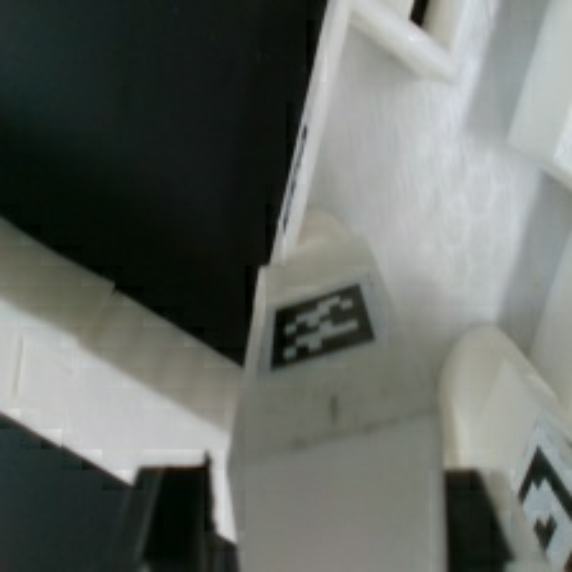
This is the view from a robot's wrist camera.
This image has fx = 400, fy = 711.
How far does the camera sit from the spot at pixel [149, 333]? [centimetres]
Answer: ~13.6cm
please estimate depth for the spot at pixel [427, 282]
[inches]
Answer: ~5.8in
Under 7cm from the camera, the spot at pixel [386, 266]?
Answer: no
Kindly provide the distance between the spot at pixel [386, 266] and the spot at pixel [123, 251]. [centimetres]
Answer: ~9.3cm
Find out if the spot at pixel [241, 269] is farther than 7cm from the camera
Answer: yes
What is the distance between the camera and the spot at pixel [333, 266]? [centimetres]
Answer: ~9.9cm
